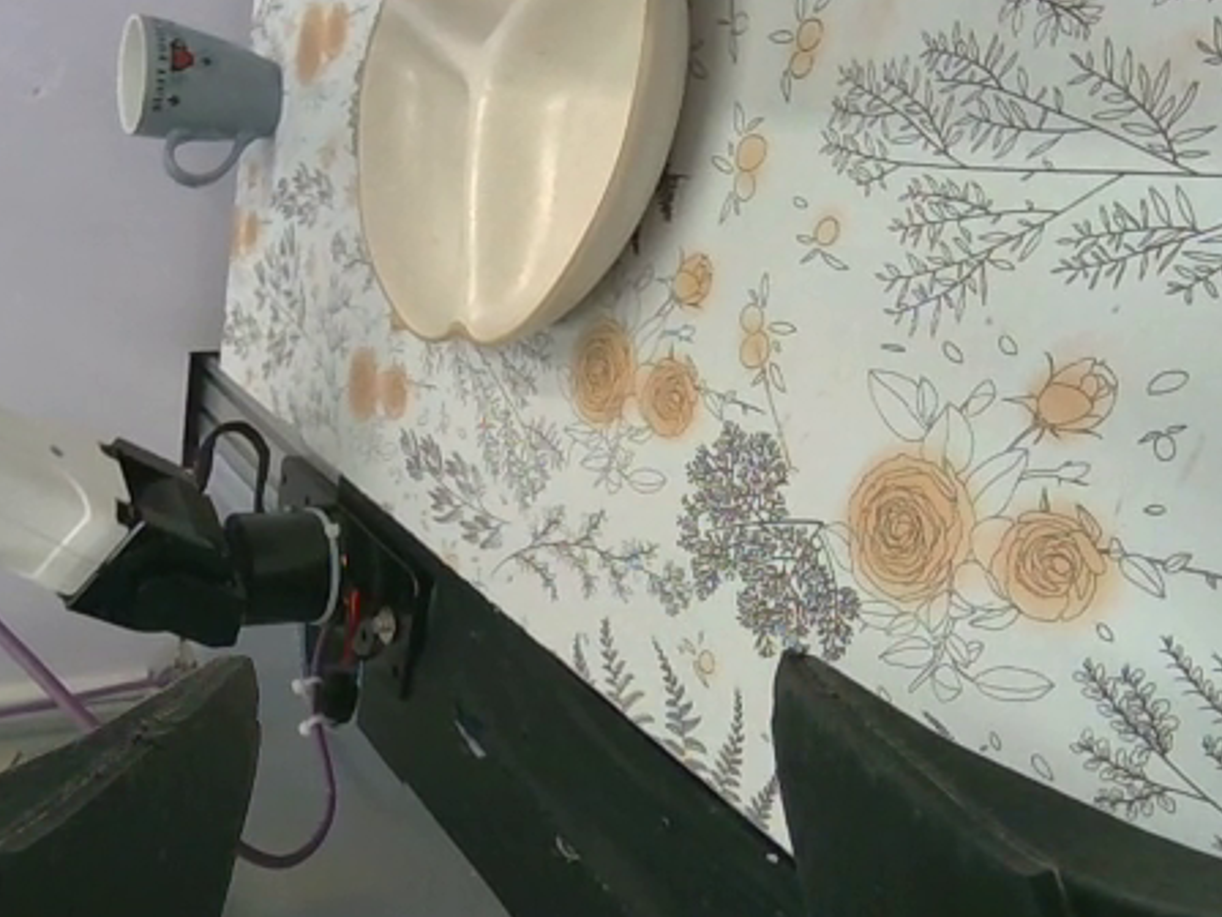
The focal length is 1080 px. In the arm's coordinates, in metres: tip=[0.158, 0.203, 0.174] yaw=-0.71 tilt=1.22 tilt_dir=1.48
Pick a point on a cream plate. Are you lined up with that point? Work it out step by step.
Cream plate: at (527, 64)
Spot straight below the gripper: (1143, 626)
Offset right in the picture ≈ -0.197 m
Offset up in the picture ≈ 0.188 m
Picture right, in the arm's axes = (cos(yaw), sin(yaw)) = (cos(-0.71), sin(-0.71)) = (0.758, -0.652)
Picture up, in the arm's axes = (-sin(yaw), cos(yaw)) = (0.652, 0.758)
Move = offset right × picture right + offset up × picture up = -0.197 × (0.758, -0.652) + 0.188 × (0.652, 0.758) = (-0.027, 0.271) m
Goal = tip + move = (0.158, 0.203) + (-0.027, 0.271) = (0.131, 0.474) m
Distance to move = √((-0.027)² + 0.271²) = 0.272 m
Lined up (within 0.02 m)? 0.272 ≥ 0.02, so no
